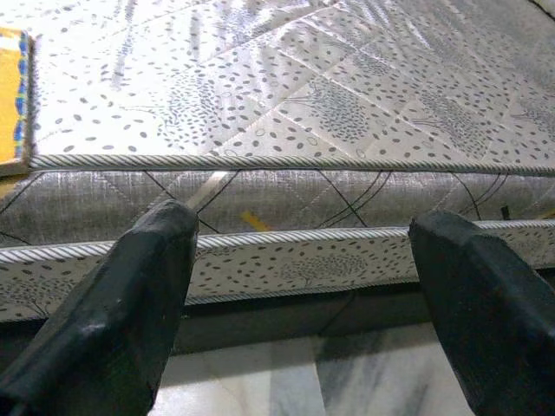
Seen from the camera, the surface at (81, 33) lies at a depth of 36.7 centimetres.
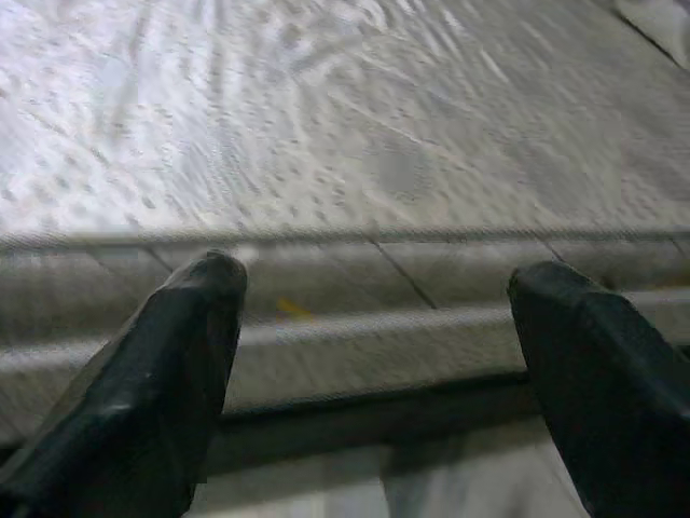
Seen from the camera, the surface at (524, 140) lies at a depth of 44.6 centimetres.
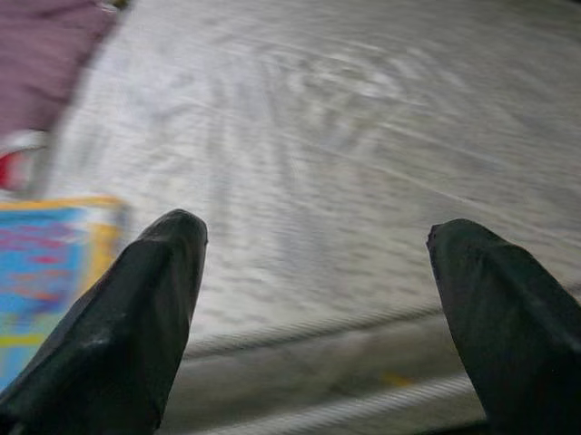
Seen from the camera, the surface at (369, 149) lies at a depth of 44.7 centimetres.
